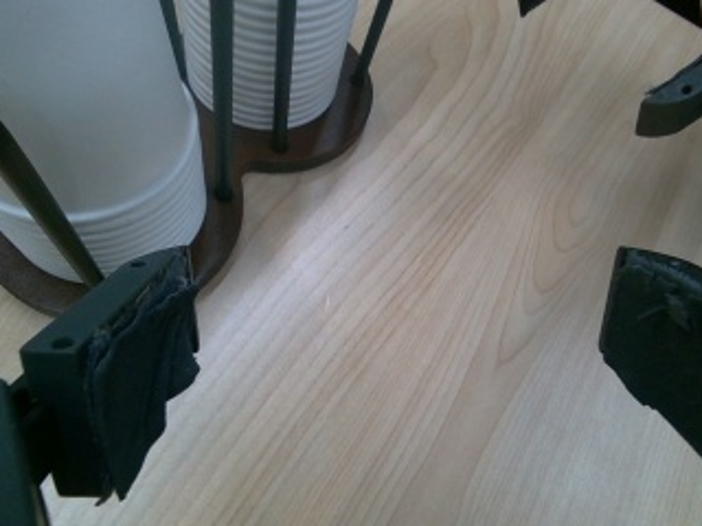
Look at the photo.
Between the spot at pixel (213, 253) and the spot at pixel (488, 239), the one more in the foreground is the spot at pixel (213, 253).
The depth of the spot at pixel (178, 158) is 15.6 cm.
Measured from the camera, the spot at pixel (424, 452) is 19.3 cm away.
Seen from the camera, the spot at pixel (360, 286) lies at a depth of 21.9 cm.
